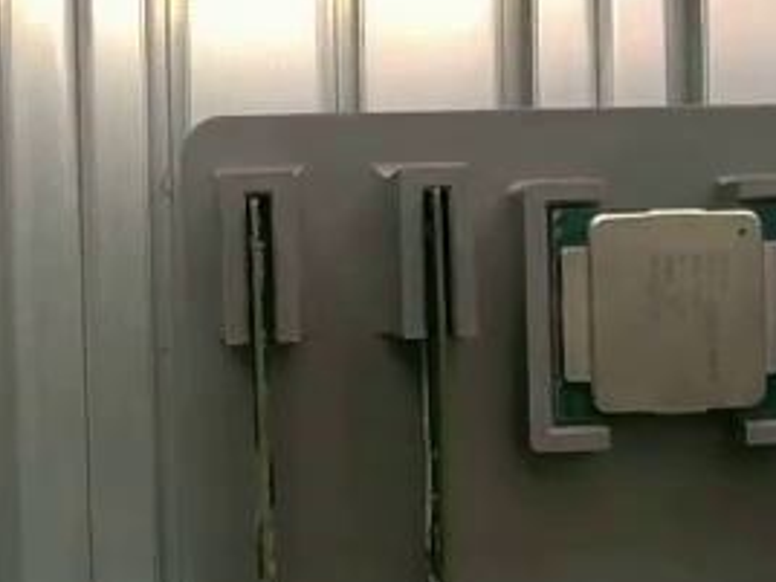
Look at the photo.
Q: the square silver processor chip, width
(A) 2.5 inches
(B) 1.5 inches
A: (B)
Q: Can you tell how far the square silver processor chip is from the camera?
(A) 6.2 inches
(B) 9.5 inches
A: (B)
